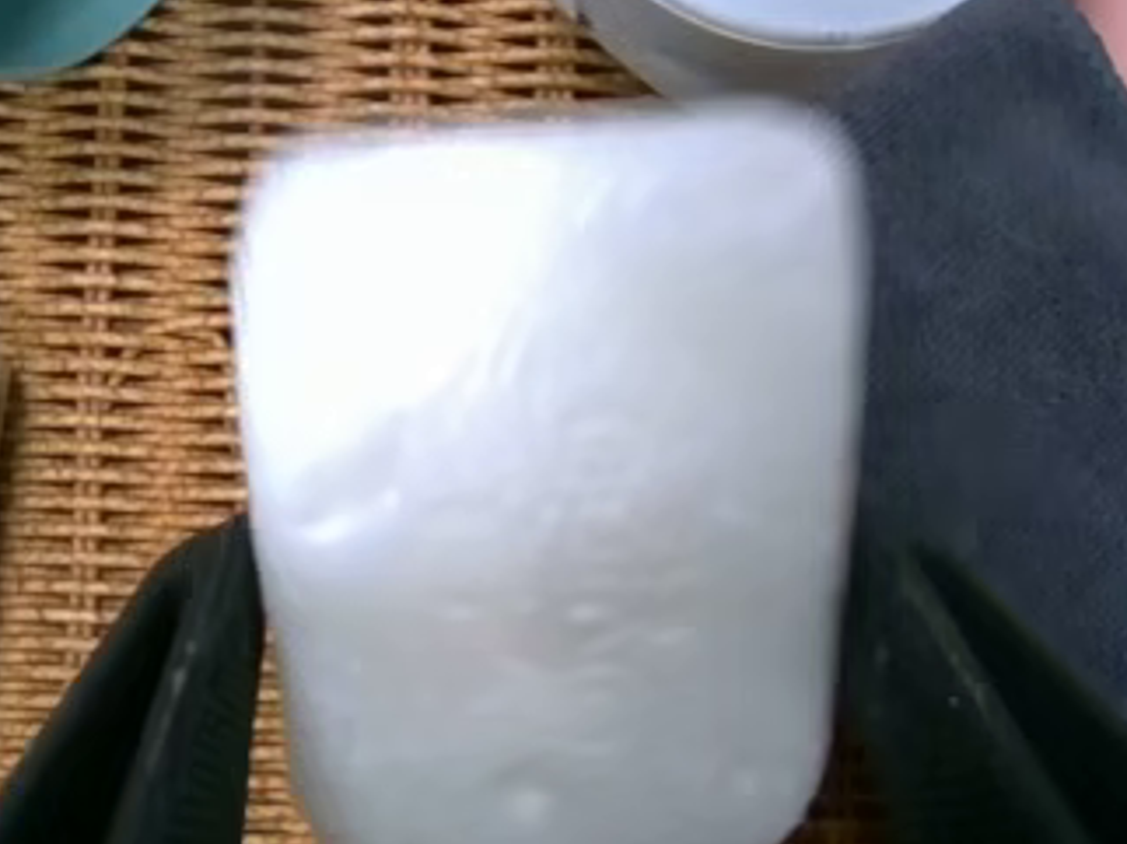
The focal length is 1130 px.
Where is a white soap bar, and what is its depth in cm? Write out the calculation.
Location: (547, 302)
Edge pixels: (253, 522), (851, 491)
Size in the image = sqrt((851 - 253)^2 + (522 - 491)^2) = 599 px
Physical size: about 5.3 cm
Depth = focal length * physical size / size in the image = 1130 * 5.3 / 599 = 10.0 cm
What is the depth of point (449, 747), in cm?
10.8
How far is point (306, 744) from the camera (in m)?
0.112
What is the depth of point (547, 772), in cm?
11.0
